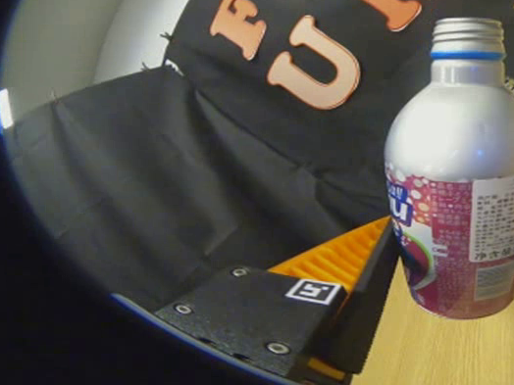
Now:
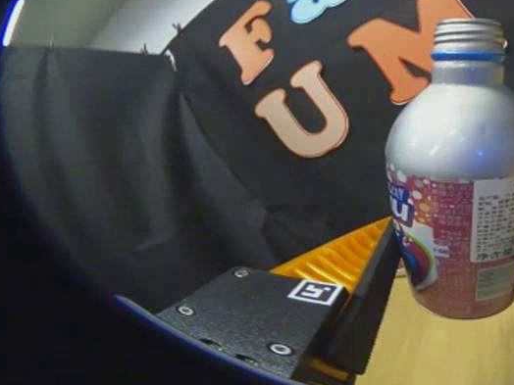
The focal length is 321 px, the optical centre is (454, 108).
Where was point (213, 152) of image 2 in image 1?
[241, 138]
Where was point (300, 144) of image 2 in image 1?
[320, 97]
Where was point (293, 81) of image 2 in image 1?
[293, 40]
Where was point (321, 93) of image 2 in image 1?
[322, 42]
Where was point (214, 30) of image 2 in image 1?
[201, 24]
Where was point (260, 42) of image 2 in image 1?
[248, 18]
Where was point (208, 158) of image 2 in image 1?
[239, 144]
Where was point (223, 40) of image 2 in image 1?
[213, 29]
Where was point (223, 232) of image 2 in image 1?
[275, 210]
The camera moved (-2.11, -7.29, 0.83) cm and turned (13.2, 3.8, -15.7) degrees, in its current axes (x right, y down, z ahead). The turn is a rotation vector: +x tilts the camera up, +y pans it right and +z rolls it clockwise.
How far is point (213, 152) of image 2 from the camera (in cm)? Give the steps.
Match in image 1: (241, 138)
Lens distortion: too large to triangulate
Estimated depth ≈ 103.6 cm
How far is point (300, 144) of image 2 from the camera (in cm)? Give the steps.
Match in image 1: (320, 97)
Lens distortion: too large to triangulate
Estimated depth ≈ 100.6 cm
